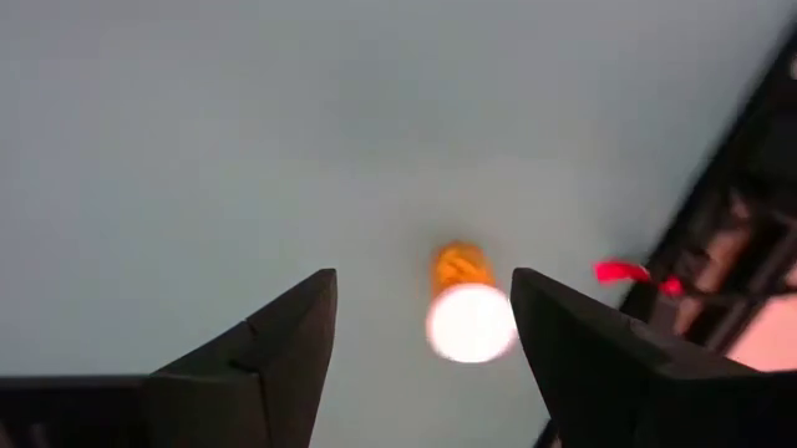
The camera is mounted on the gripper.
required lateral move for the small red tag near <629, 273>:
Right
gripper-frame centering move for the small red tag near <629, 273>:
Right by 13.6 cm, then down by 6.3 cm
